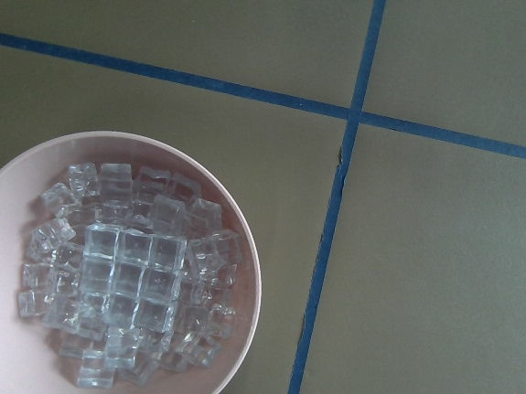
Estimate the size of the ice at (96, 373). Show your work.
True size ≈ 2.8 cm
Opposite edges: (94, 388), (99, 351)
Size in pixels = √((99 - 94)² + (388 - 351)²) = 37 px
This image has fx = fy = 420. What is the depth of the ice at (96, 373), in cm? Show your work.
Depth = focal length × true size / size in pixels = 420 × 2.8 / 37 = 31.8 cm
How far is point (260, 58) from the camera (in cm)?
36.6
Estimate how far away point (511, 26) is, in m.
0.37
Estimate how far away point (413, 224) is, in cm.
37.2
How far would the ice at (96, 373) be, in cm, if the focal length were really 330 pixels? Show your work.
Depth = focal length × true size / size in pixels = 330 × 2.8 / 37 = 25.0 cm
